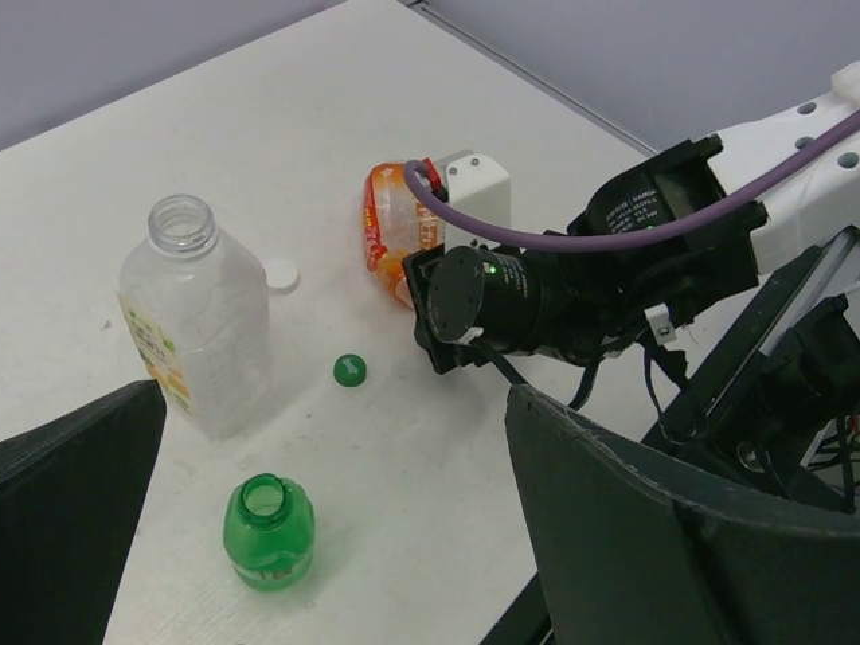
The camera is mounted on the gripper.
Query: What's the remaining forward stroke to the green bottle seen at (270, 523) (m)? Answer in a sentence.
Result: Along where the gripper points, the separation between its tips and the green bottle seen at (270, 523) is 0.039 meters.
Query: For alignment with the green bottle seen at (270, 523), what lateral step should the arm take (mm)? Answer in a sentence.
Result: Taken left-right from the claw, the green bottle seen at (270, 523) is located 41 millimeters to the left.
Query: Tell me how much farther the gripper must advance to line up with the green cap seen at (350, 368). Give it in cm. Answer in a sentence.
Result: The gripper's remaining advance to be level with the green cap seen at (350, 368) is 22.8 centimeters.
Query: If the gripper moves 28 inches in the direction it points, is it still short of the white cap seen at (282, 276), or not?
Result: no
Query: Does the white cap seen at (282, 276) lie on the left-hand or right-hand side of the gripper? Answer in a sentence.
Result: For alignment with the white cap seen at (282, 276), the direction of travel is left.
